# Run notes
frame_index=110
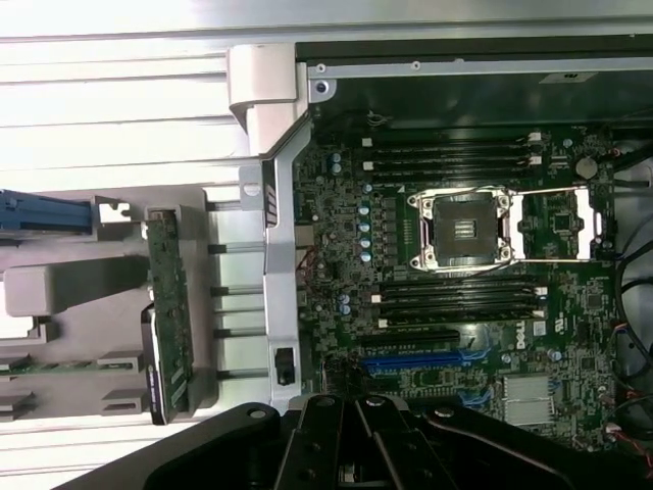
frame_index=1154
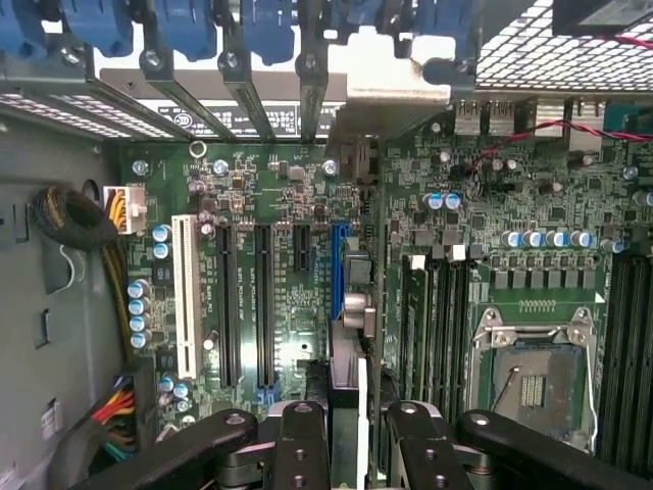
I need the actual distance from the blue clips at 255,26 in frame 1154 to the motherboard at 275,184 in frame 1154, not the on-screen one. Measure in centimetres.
about 12.5 cm
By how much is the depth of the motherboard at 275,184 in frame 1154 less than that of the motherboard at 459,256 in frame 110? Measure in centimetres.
14.6 cm
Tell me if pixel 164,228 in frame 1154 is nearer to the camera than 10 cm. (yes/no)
no
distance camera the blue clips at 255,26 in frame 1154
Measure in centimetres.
about 9.3 cm
